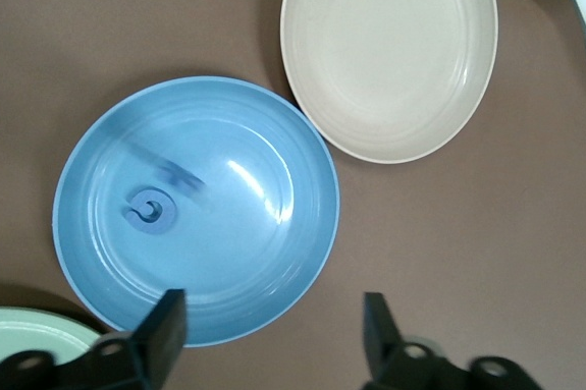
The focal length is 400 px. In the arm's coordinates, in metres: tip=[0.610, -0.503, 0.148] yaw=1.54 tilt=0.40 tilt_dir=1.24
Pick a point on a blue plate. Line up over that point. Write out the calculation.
Blue plate: pixel (200, 189)
Going straight down, the gripper lands at: (213, 216)
Error right in the image ≈ -0.009 m
Error up in the image ≈ 0.022 m
Image right, in the arm's axes = (cos(yaw), sin(yaw)) = (cos(1.54), sin(1.54)) = (0.031, 1.000)
Image up, in the arm's axes = (-sin(yaw), cos(yaw)) = (-1.000, 0.031)
Move = error right * image right + error up * image up = -0.009 * (0.031, 1.000) + 0.022 * (-1.000, 0.031) = (-0.022, -0.008) m
Target = tip + move = (0.610, -0.503) + (-0.022, -0.008) = (0.588, -0.511) m
Length of the move = sqrt((-0.022)^2 + (-0.008)^2) = 0.023 m
Lined up already (within 0.02 m)? 0.023 >= 0.02, so no
